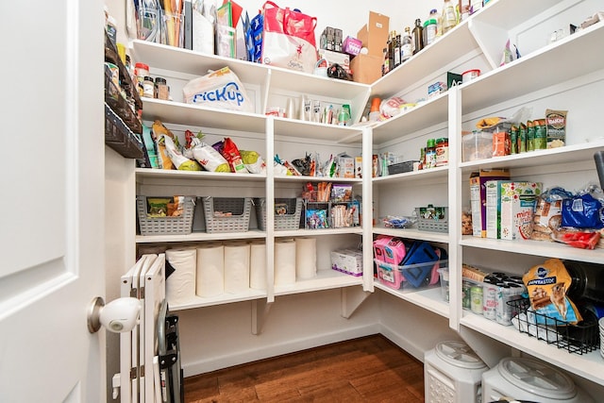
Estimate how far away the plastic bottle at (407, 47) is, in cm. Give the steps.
Opposite edges: (406, 27), (407, 60)
True size ≈ 22.4 cm
Apparent size = √((407 − 406)² + (60 − 27)²) = 33 px
Focal length ≈ 260 px
Distance = focal length × true size ÷ apparent size = 260 × 22.4 ÷ 33 = 176.5 cm
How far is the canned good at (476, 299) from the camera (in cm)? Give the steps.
Opposite edges: (476, 284), (476, 314)
True size ≈ 14.7 cm
Apparent size = 314 − 284 = 30 px
Distance = focal length × true size ÷ apparent size = 260 × 14.7 ÷ 30 = 127.4 cm
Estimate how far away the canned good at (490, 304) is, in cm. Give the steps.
Opposite edges: (490, 284), (489, 319)
True size ≈ 16.7 cm
Apparent size = √((490 − 489)² + (319 − 284)²) = 35 px
Distance = focal length × true size ÷ apparent size = 260 × 16.7 ÷ 35 = 124.1 cm
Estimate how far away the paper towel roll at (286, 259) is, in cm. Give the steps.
Opposite edges: (285, 239), (285, 284)
True size ≈ 31.9 cm
Apparent size = 284 − 239 = 45 px
Distance = focal length × true size ÷ apparent size = 260 × 31.9 ÷ 45 = 184.3 cm
